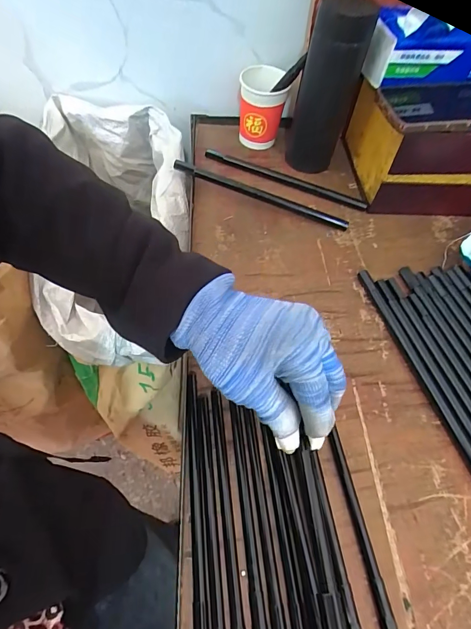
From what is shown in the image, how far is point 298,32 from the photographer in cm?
66.8

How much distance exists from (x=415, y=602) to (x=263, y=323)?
225 millimetres

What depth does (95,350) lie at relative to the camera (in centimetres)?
42.8

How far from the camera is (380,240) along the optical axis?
1.512 ft

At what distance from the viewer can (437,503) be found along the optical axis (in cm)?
29.6

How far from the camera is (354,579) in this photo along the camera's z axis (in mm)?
263

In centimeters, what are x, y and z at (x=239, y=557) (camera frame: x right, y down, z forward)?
(0.2, 17.2, 26.6)

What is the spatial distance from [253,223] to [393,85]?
0.728 feet

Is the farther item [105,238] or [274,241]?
[274,241]

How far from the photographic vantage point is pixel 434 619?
0.257 m

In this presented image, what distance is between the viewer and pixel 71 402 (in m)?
0.615

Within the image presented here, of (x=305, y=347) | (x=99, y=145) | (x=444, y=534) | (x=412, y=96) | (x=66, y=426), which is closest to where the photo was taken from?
(x=305, y=347)

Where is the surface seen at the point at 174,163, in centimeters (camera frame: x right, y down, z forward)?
(-7.8, -19.3, 46.8)

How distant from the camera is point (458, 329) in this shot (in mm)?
391

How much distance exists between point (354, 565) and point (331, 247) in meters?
0.313

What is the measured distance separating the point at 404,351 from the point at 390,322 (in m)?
0.033

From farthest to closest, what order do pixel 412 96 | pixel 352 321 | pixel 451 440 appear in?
pixel 412 96
pixel 352 321
pixel 451 440

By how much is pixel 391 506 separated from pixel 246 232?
0.309m

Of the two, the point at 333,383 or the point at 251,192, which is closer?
the point at 333,383

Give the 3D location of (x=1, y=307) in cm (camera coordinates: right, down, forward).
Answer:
(-27.1, -0.8, 42.2)

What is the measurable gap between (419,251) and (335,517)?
0.323 m

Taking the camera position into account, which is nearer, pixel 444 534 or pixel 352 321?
pixel 444 534

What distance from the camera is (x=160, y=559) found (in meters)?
0.383
